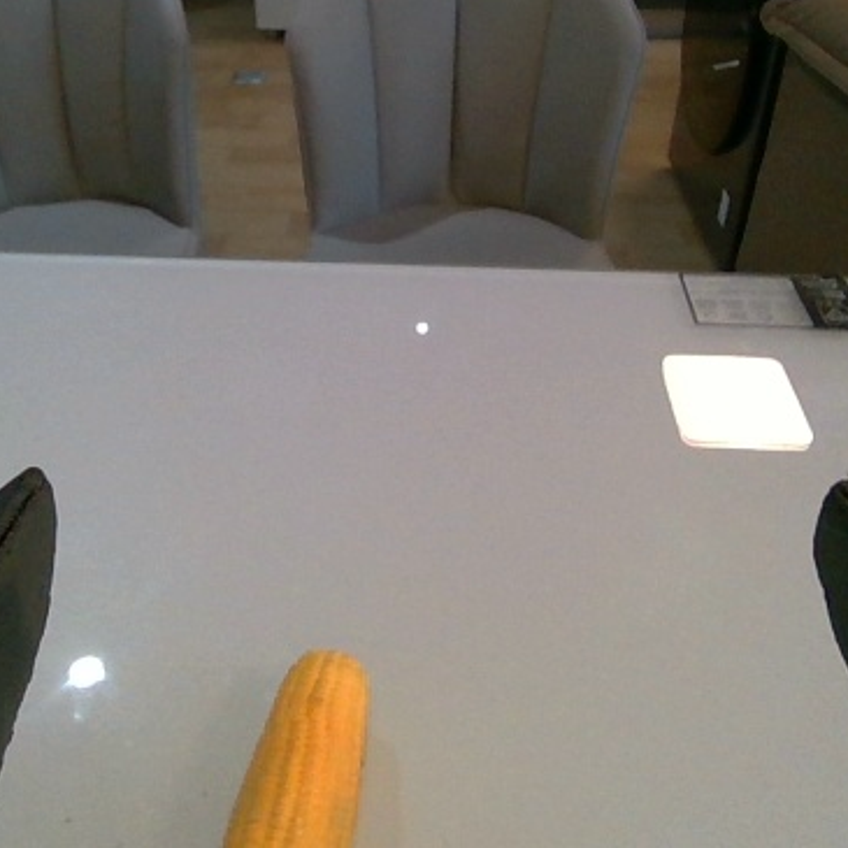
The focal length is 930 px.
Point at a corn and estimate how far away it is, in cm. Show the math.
Location: (303, 756)
Edges: (260, 744), (363, 769)
Size in the image = sqrt((363 - 260)^2 + (769 - 744)^2) = 106 px
Physical size ≈ 4.4 cm
Depth = focal length * physical size / size in the image = 930 * 4.4 / 106 = 38.6 cm
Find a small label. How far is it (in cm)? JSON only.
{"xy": [770, 303], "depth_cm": 75.7}
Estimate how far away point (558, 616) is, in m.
0.500
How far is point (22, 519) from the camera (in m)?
0.091
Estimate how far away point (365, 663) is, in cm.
47.1
